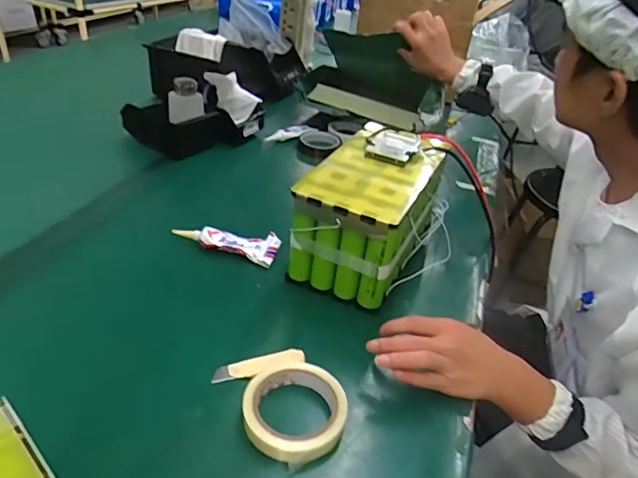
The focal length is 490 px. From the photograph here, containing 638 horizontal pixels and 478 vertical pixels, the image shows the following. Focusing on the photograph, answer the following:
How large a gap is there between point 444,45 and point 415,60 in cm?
6.5

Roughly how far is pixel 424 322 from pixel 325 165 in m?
0.236

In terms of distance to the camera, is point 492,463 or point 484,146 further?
point 484,146

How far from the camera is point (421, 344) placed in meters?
0.523

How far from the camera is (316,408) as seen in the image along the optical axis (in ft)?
1.694

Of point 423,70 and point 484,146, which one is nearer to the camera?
point 423,70

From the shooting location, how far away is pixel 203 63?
1.036 m

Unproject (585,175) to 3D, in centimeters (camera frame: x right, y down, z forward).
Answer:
(35.9, -8.5, 65.6)

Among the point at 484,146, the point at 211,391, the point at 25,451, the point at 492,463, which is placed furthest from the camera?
the point at 484,146

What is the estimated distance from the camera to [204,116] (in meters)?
0.902

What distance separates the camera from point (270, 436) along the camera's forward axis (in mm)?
458

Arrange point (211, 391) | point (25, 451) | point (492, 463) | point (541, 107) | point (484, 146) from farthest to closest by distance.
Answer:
point (484, 146)
point (541, 107)
point (492, 463)
point (211, 391)
point (25, 451)

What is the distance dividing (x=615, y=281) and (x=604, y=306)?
32mm

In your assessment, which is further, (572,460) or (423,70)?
(423,70)

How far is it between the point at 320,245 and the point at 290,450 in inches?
9.93

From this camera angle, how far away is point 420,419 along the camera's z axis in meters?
0.507

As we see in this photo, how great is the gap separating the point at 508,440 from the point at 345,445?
1.197 ft

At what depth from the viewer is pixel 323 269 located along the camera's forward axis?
2.090 ft

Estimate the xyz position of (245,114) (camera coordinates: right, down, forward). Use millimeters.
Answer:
(-153, -259, 1012)

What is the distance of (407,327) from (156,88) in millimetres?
859

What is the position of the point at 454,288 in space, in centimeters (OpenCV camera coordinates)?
(18.3, 6.7, 66.1)

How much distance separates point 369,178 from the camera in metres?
0.636

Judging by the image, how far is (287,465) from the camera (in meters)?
0.449
